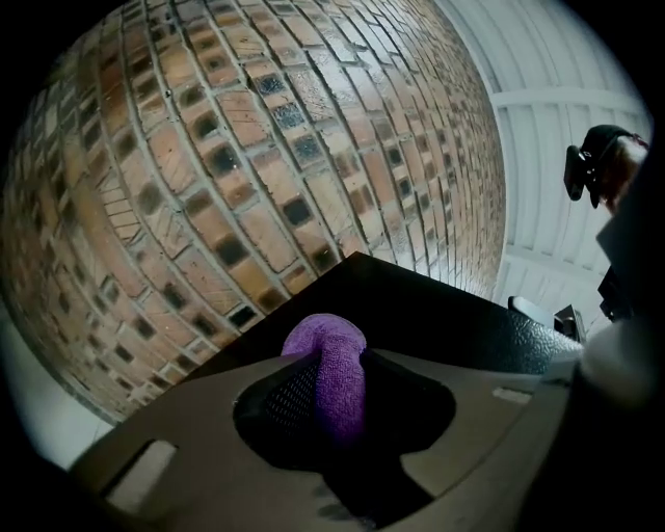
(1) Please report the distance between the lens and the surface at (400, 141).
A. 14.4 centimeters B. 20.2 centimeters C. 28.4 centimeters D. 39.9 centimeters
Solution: C
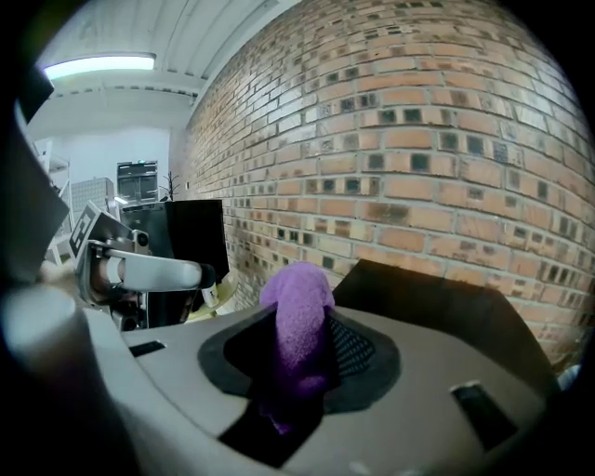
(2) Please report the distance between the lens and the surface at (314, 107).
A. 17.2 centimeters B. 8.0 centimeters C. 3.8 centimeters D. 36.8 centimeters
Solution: D
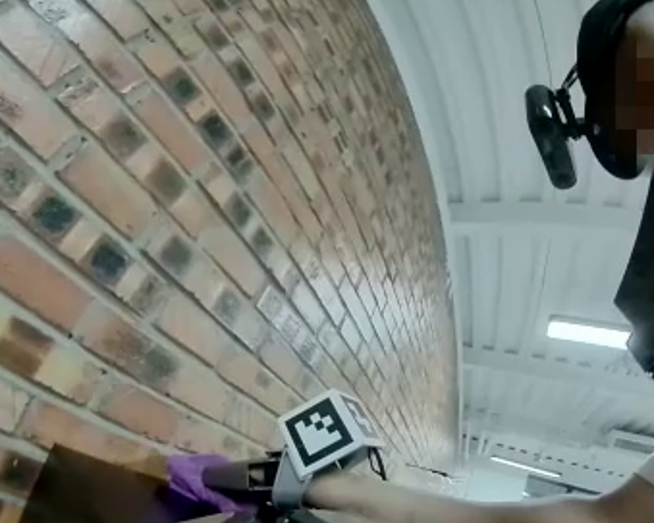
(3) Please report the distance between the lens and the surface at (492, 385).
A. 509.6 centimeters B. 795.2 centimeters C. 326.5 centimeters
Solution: C
